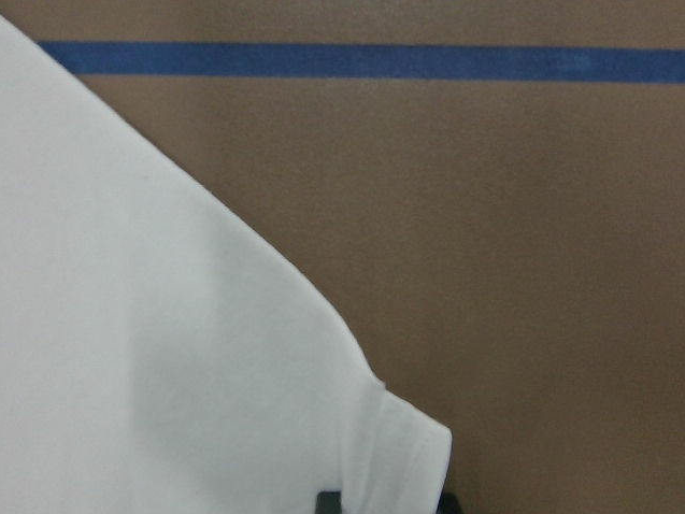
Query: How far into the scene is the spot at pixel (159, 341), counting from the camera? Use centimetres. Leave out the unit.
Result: 15.3
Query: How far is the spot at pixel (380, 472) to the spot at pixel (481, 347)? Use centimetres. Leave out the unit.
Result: 4.8
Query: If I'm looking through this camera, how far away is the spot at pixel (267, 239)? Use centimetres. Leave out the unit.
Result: 15.2
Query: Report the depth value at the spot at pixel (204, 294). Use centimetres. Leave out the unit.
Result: 15.2
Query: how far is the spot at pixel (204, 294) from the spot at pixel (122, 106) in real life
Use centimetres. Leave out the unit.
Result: 6.2
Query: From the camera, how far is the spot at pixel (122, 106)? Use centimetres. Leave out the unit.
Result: 15.1
